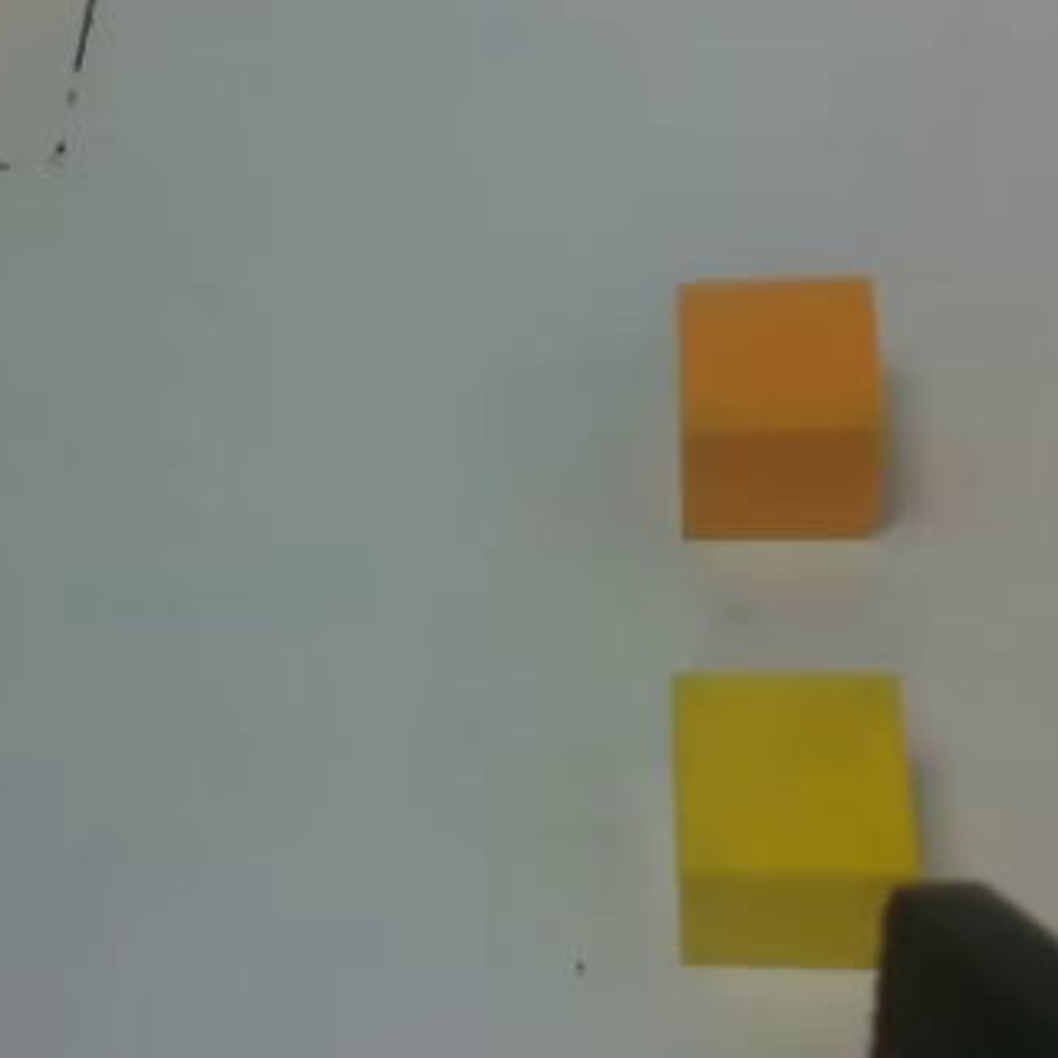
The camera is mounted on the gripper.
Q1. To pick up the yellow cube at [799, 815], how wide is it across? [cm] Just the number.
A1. 4.1

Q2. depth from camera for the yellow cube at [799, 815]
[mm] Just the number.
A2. 352

